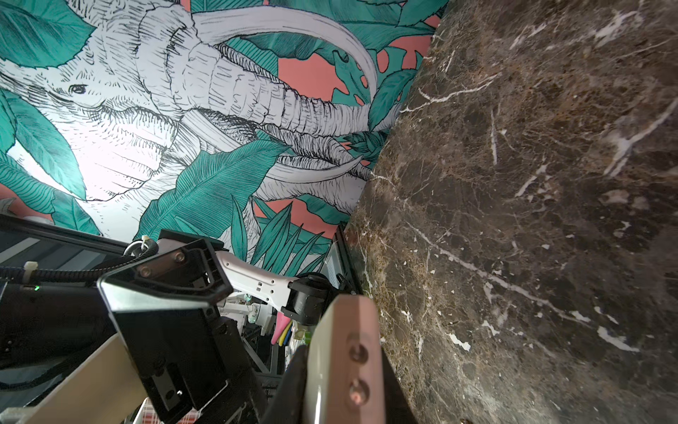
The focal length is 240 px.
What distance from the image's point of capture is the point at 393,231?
47.8 centimetres

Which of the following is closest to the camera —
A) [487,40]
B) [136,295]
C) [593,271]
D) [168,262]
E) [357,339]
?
[357,339]

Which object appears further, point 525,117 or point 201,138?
point 201,138

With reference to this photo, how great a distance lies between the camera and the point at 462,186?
0.34 metres

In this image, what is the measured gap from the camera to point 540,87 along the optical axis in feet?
0.91

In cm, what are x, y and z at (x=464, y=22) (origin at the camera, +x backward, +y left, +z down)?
(-45.1, -24.4, -35.2)

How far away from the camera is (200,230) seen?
2.437 ft

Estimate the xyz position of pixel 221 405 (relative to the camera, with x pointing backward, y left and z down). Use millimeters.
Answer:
(-187, 90, 137)

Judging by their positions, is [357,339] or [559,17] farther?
[559,17]

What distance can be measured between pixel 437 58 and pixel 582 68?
32.4 cm

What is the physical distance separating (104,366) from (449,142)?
466 millimetres

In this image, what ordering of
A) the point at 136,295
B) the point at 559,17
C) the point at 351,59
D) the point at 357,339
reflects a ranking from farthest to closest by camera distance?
the point at 351,59 → the point at 559,17 → the point at 136,295 → the point at 357,339

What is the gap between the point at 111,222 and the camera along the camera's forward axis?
0.69 meters

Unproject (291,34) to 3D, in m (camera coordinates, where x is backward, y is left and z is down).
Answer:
(-0.562, 0.107, -0.411)

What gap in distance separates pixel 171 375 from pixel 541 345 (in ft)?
1.01

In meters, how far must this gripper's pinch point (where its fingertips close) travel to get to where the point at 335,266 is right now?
0.63

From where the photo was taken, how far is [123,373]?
0.16 m

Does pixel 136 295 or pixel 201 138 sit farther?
pixel 201 138

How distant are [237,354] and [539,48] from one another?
0.46 metres

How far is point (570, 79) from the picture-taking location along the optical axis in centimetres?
24.6

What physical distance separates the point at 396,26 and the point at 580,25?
43.4 cm

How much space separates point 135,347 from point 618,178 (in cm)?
38.0

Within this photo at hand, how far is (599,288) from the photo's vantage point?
0.605 ft

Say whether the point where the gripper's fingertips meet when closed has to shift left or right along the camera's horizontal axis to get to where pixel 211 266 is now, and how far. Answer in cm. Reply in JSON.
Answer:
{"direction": "left", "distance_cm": 8.8}

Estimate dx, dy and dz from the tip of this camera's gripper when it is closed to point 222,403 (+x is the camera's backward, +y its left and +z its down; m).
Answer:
(-0.094, 0.089, 0.086)

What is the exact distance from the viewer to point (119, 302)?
143 mm

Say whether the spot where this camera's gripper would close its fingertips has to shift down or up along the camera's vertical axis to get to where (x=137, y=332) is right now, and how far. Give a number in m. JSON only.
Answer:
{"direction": "down", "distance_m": 0.019}
